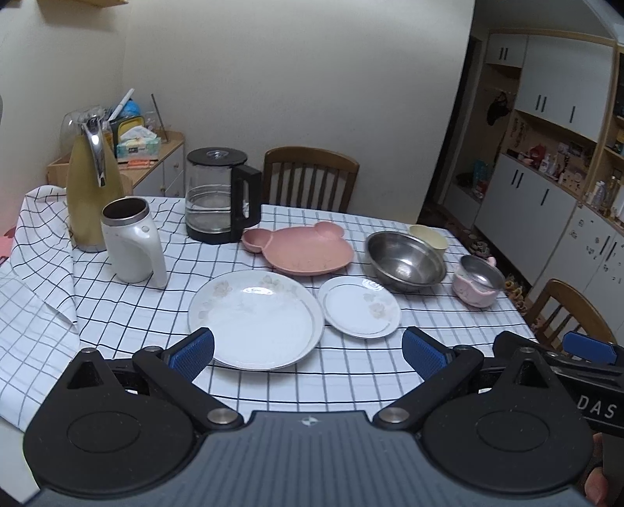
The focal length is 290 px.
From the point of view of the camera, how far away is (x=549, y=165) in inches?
72.97

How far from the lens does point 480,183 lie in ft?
8.49

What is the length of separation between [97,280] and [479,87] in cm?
348.7

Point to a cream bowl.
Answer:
(429, 236)

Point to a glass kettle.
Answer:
(220, 195)

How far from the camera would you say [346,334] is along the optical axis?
0.45 m

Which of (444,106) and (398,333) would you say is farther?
(444,106)

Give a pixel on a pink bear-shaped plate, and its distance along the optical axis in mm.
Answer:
(304, 250), 627 mm

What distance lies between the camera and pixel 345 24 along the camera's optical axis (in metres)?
0.97

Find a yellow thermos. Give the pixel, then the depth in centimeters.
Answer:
[91,183], 41.9 centimeters

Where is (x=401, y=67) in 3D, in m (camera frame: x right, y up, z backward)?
(0.436, 0.902, -1.101)

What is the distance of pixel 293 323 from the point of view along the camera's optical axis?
0.45 meters

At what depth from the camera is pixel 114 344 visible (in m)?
0.34

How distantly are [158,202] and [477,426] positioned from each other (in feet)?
2.63

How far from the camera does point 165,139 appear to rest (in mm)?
1119

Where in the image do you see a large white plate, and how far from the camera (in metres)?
(256, 318), 0.446 metres

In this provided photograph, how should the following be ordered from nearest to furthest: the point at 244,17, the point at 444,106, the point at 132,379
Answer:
the point at 132,379
the point at 244,17
the point at 444,106

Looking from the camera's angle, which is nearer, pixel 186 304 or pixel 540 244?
pixel 186 304

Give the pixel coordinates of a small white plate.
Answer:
[359, 306]

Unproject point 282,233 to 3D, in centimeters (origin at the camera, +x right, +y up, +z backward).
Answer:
(-5.4, 5.8, -62.7)

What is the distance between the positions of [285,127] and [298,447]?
1.35 metres

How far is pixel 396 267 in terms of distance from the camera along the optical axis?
63.6cm

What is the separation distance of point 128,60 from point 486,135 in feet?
10.93
